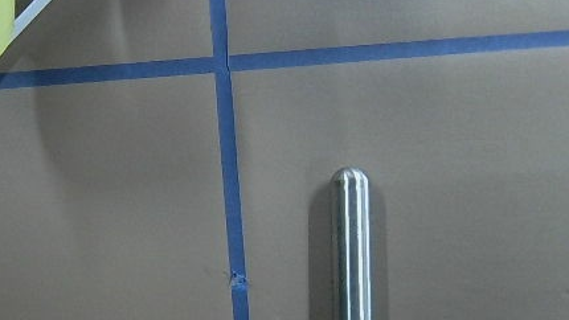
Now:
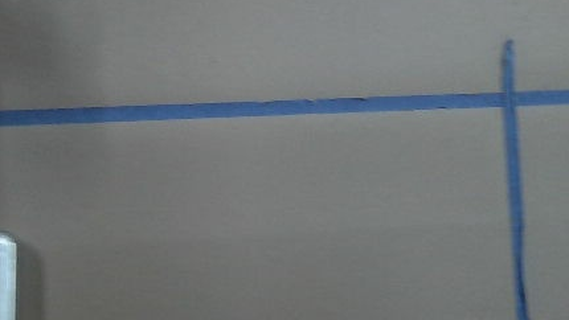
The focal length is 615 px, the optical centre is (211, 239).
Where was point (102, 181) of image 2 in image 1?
[439, 114]
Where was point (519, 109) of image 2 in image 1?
out of view
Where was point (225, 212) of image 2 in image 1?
[562, 141]
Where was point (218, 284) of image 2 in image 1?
[555, 215]
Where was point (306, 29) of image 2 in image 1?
out of view
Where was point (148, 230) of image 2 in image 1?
[486, 162]
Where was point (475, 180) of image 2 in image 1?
out of view
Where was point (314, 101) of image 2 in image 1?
out of view
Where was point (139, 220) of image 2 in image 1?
[476, 151]
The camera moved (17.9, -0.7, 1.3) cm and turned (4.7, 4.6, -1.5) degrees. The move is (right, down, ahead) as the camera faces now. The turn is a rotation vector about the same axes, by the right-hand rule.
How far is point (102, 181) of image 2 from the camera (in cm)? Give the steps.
Same point in image 1: (439, 114)
Lens distortion: small
Without the rotation = (439, 114) rotated by (-4.7, -4.6, 1.5) degrees = (384, 173)
Disparity in x = 384 − 102 = 282 px
Pixels from centre = 384 − 211 = 173 px
Depth = (focal length × move right − pixels from centre × move ahead) / disparity = (615 × 17.9 − 173 × 1.3) / 282 = (11008.5 − 224.9) / 282 = 10783.6 / 282 = 38.2 cm
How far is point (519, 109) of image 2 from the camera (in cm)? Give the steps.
Same point in image 1: out of view, so can't triangulate
Depth ≈ 41.1 cm
